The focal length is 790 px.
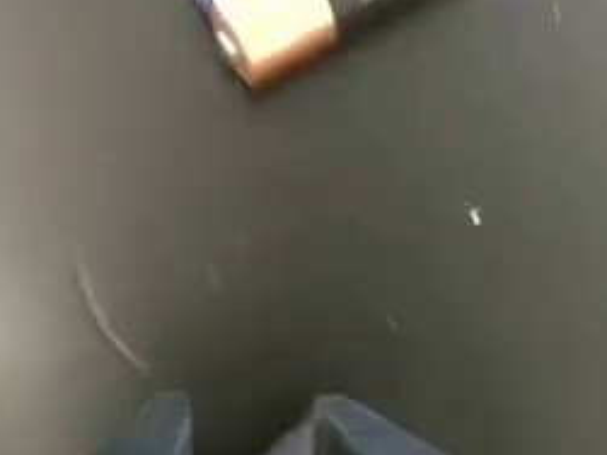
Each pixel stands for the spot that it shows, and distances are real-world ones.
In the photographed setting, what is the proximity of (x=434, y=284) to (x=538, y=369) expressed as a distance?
0.85 inches

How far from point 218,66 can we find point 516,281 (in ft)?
0.201

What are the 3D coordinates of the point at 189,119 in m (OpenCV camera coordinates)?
(-0.020, -0.018, 0.134)

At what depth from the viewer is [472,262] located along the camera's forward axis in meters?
0.135

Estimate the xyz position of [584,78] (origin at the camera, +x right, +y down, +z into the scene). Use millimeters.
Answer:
(46, -24, 143)

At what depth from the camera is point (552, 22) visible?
0.144 m

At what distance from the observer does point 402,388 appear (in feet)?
0.428

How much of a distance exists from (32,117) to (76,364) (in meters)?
0.043

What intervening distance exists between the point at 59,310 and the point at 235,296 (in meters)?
0.030

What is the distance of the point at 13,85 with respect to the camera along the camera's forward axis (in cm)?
13.1

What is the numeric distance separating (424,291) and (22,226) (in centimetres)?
6.8

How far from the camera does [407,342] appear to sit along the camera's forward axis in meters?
0.132

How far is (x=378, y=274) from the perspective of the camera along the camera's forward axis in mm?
133

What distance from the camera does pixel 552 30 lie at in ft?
0.471

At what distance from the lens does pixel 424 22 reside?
0.463 feet

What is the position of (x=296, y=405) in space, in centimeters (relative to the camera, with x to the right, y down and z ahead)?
(-0.1, 2.9, 12.8)

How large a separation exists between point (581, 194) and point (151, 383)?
78 mm

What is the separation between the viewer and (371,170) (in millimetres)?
136
